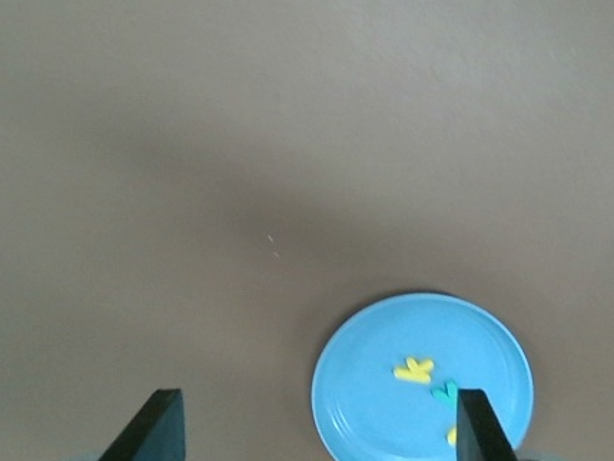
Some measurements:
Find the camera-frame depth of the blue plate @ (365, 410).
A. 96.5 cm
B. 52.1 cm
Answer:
B.
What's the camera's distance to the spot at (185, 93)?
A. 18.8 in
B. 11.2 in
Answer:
A.
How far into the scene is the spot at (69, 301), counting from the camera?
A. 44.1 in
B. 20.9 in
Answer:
B.
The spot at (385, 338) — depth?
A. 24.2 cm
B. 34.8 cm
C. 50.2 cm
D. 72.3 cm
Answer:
C.
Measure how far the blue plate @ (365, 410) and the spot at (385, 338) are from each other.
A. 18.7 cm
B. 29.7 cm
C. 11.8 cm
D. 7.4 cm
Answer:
D.
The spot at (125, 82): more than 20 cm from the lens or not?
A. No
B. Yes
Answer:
B.
